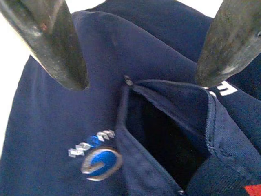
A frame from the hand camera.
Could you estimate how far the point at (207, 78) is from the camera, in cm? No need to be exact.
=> Close to 9 cm.
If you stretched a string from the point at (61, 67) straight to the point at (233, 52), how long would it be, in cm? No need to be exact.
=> They're about 7 cm apart.
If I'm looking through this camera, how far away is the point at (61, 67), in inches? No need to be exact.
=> Estimated at 3 in.
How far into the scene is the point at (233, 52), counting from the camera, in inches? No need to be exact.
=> Roughly 3 in.
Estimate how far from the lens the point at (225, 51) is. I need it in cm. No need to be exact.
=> I'd say 7 cm.
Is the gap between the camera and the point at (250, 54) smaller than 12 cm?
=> Yes.
